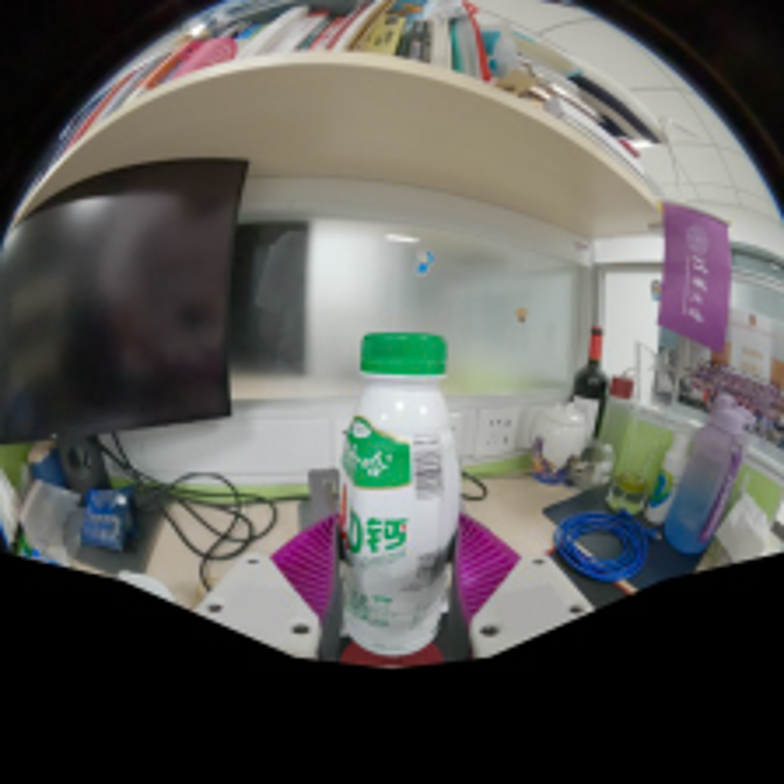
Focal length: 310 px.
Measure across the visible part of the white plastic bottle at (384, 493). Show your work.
True span ≈ 4.6 cm
Opposite edges: (341, 493), (460, 493)
Span in pixels = 460 - 341 = 119 px
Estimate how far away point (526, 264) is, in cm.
47.2
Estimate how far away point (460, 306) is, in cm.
45.3
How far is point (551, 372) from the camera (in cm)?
54.1
